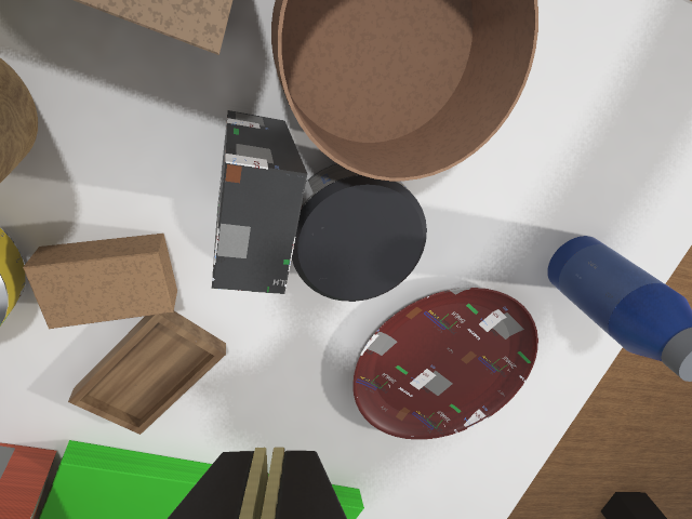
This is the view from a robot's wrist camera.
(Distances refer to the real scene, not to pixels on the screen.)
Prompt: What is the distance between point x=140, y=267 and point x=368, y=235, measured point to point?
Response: around 13 cm

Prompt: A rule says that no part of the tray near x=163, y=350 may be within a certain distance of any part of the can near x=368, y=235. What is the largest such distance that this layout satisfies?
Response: around 8 cm

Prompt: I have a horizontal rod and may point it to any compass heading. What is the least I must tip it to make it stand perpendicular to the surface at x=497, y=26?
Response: around 2°

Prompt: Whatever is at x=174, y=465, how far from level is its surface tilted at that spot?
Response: around 90°

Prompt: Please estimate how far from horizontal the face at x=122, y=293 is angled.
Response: around 0°

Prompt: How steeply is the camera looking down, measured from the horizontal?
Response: around 59°

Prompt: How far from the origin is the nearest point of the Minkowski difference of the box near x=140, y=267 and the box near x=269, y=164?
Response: around 4 cm

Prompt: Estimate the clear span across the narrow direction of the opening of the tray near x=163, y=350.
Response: around 5 cm

